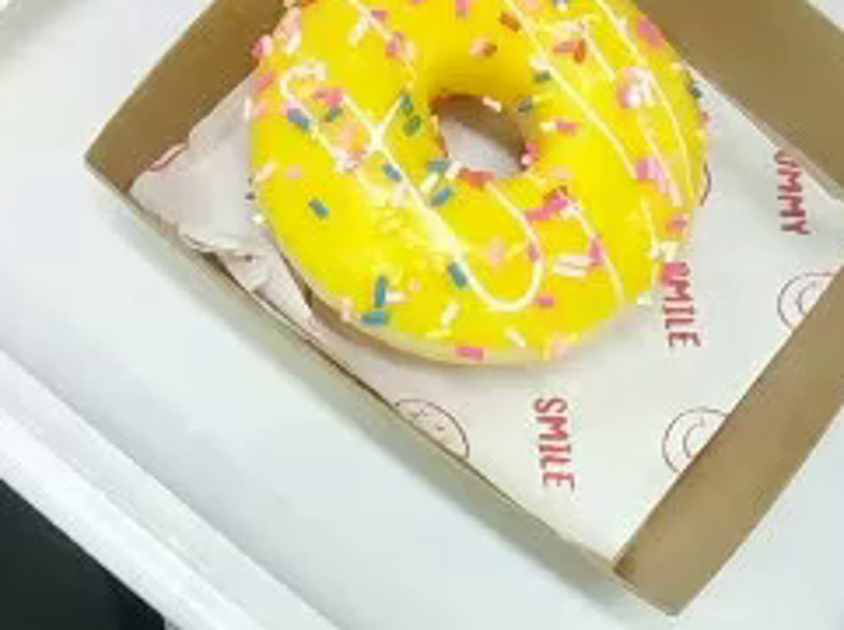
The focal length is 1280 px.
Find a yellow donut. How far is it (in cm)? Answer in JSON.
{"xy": [450, 257], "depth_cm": 21.3}
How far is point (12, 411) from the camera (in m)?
0.21
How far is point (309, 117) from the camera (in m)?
0.21
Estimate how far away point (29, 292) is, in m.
0.23
